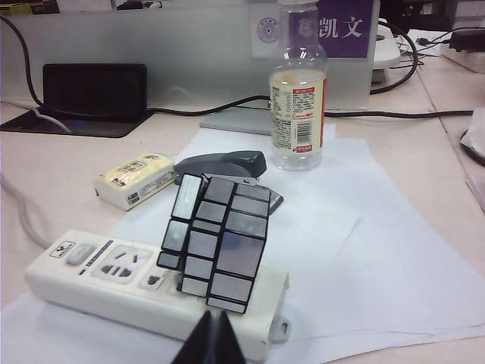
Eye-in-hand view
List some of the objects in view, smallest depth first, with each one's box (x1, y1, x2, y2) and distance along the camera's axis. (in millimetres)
1. white power strip: [26, 230, 289, 362]; 249 mm
2. white paper sheet: [2, 130, 485, 364]; 273 mm
3. black stapler: [174, 151, 283, 214]; 350 mm
4. clear plastic bottle: [270, 0, 327, 171]; 369 mm
5. yellow tissue pack: [94, 152, 175, 211]; 378 mm
6. purple name card: [317, 0, 374, 58]; 508 mm
7. black cable: [370, 20, 419, 95]; 637 mm
8. white paper sheet: [408, 29, 452, 56]; 985 mm

